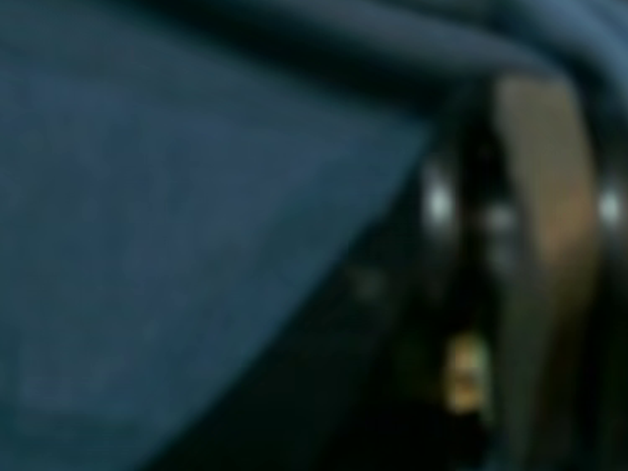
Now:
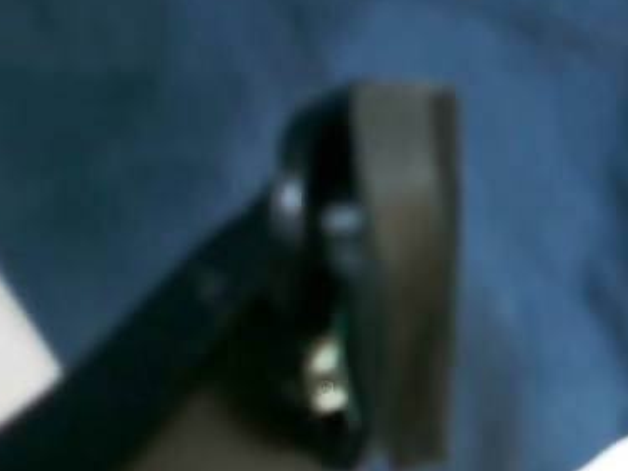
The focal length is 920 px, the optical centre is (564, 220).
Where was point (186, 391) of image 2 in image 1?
on the gripper
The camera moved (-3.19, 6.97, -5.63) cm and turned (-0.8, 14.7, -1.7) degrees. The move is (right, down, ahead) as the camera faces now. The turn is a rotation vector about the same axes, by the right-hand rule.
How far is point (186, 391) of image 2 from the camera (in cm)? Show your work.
Match in image 1: it moves with the camera, so can't triangulate
Depth by eye ≈ 7.0 cm
